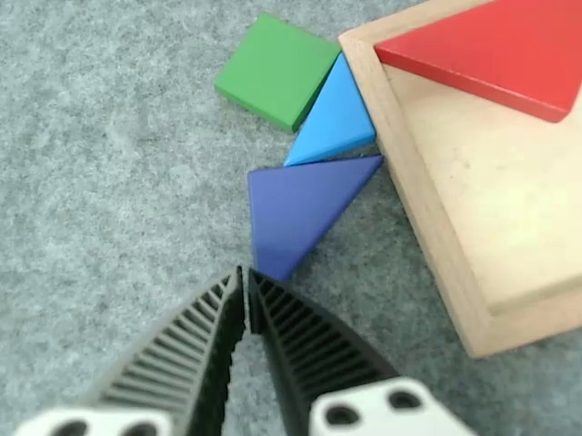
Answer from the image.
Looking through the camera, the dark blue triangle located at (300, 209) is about 138 millimetres away.
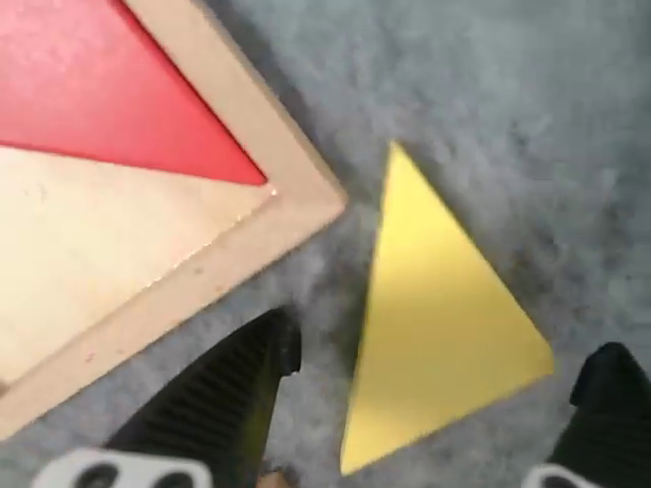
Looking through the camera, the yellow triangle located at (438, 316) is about 108 millimetres away.
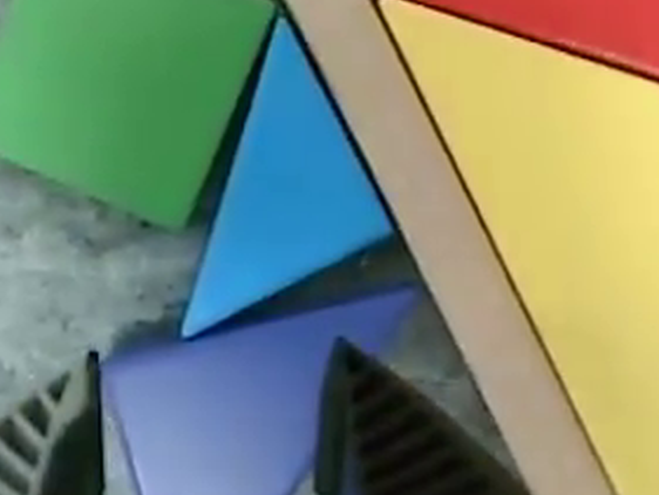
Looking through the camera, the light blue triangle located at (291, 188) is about 153 millimetres away.
